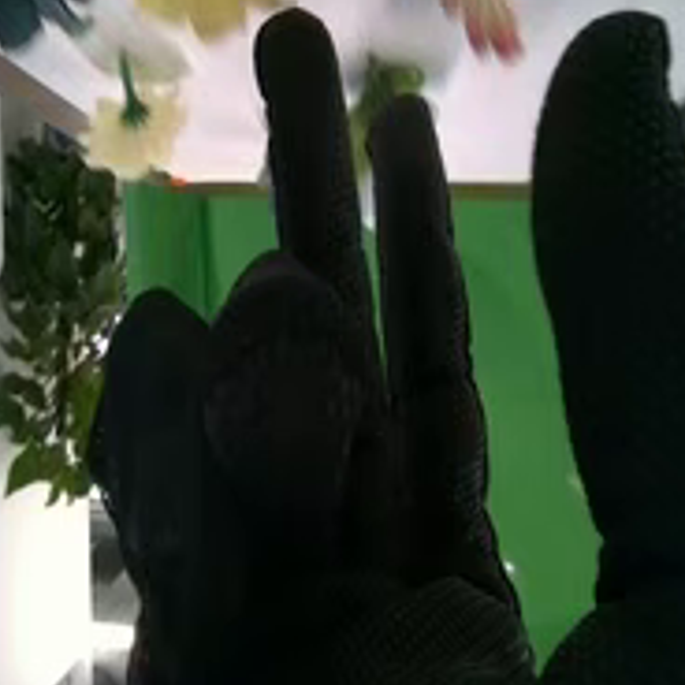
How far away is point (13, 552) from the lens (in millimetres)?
2501

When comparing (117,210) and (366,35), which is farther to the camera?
(117,210)

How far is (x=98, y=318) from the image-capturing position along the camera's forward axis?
8.807 feet

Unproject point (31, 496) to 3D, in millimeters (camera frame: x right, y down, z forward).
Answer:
(-2009, 562, 2625)

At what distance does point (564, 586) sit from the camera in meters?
1.232

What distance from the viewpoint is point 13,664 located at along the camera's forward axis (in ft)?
8.217

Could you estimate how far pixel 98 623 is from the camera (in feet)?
10.054

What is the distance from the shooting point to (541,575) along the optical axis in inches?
48.44

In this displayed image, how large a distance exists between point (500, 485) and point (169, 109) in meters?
1.193

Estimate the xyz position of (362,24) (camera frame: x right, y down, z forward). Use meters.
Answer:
(0.007, -0.060, 0.143)

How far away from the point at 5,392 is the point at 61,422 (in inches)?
11.92

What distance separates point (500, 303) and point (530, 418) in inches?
8.21

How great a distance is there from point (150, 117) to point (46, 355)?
2917 millimetres

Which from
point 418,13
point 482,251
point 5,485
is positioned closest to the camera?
point 418,13

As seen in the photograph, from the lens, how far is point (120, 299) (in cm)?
273.8

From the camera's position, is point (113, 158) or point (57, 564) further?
point (57, 564)

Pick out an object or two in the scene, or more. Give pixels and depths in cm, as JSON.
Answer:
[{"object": "green leafy plant", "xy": [46, 303], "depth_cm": 251.5}]

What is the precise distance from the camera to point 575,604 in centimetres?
123.1
